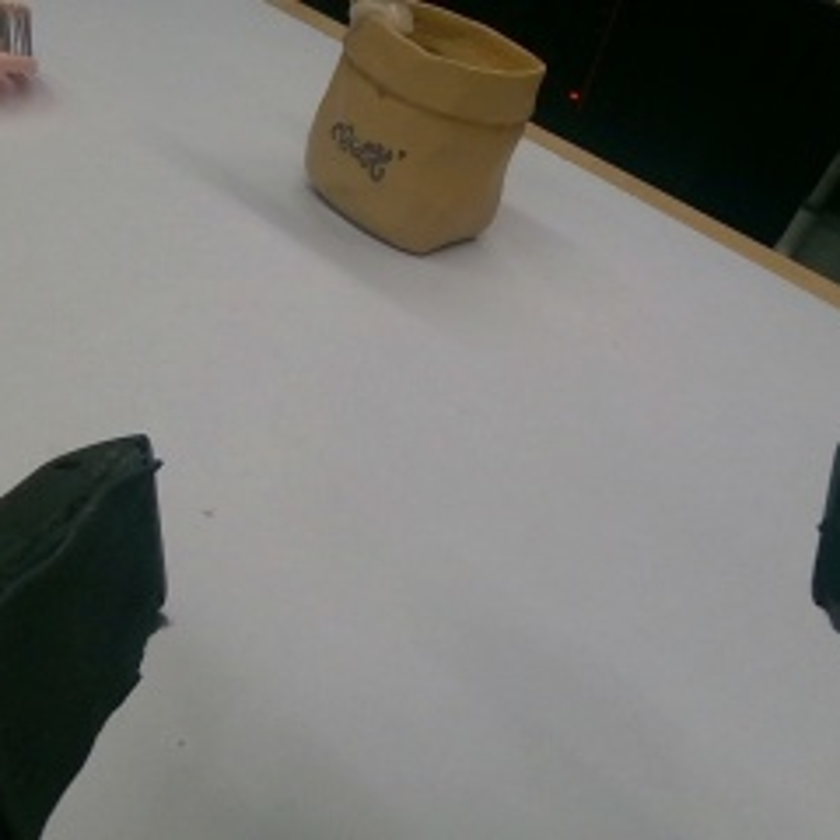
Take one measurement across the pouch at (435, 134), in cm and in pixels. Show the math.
Physical span ≈ 7.8 cm
Edge pixels: (325, 96), (510, 160)
Span in pixels = √((510 − 325)² + (160 − 96)²) = 196 px
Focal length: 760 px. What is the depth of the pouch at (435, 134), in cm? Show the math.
Distance = focal length × physical span / span in pixels = 760 × 7.8 / 196 = 30.2 cm
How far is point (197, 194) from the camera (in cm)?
30.4
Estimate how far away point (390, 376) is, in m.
0.247
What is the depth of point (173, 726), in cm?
14.4
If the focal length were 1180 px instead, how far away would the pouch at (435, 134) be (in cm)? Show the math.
Distance = focal length × physical span / span in pixels = 1180 × 7.8 / 196 = 47.0 cm
